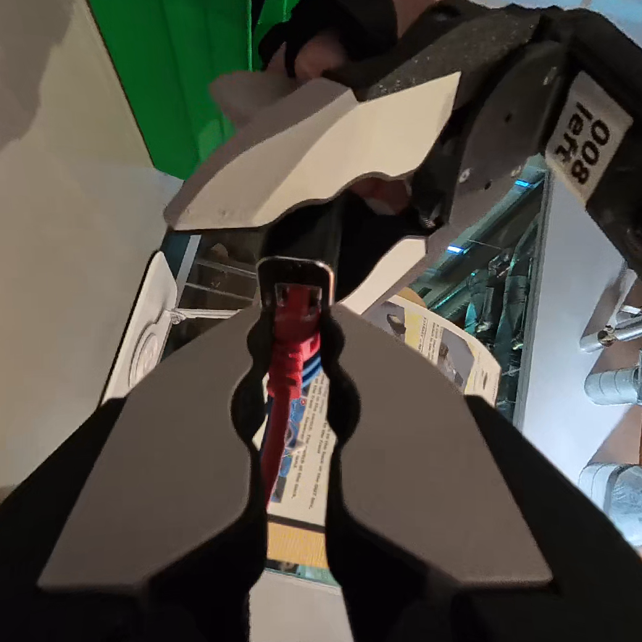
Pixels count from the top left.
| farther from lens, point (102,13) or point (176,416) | Point (102,13). |
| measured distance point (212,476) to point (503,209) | 549.2 centimeters. |
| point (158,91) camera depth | 35.1 centimeters. |
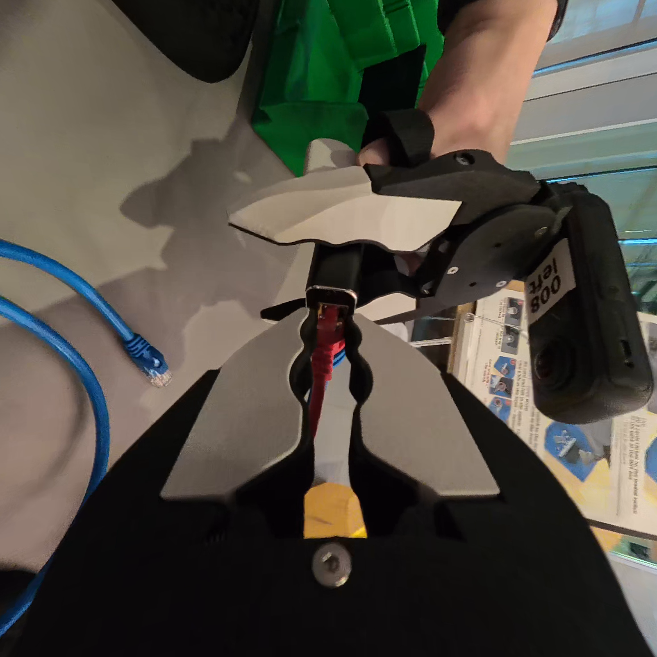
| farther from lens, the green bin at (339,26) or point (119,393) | The green bin at (339,26). |
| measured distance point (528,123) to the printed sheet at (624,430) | 334.5 centimeters. |
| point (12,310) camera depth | 15.0 centimeters. |
